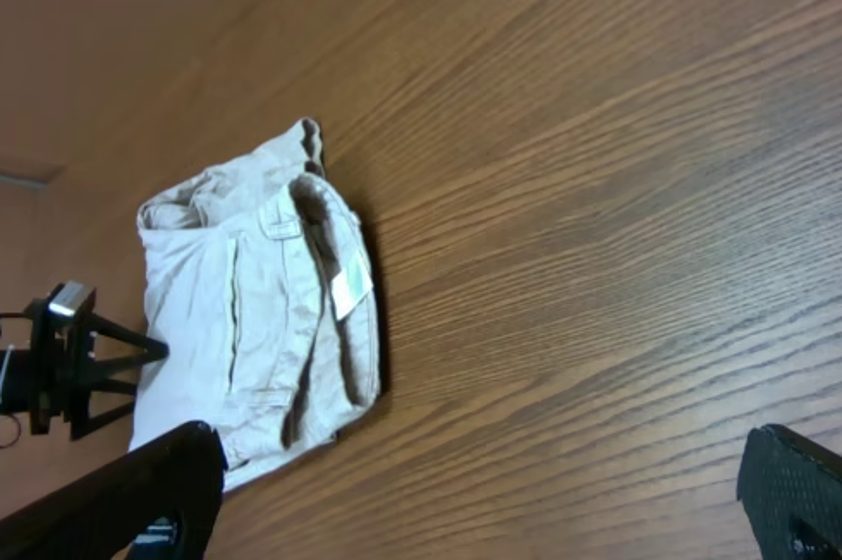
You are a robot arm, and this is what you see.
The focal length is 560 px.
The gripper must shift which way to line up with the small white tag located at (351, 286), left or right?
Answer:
In this image, the small white tag located at (351, 286) sits on the gripper's left.
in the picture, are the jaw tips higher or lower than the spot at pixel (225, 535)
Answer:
The jaw tips are higher in the picture.
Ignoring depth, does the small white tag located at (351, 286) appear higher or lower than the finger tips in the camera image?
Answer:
The small white tag located at (351, 286) is higher in the camera image.
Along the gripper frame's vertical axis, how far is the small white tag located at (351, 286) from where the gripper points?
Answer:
The up/down move of the end effector in its own frame that lines it up with the small white tag located at (351, 286) is 141 mm down.
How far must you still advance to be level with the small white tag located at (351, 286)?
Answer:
In the gripper's forward direction, the gap from the tips to the small white tag located at (351, 286) measures 320 mm.
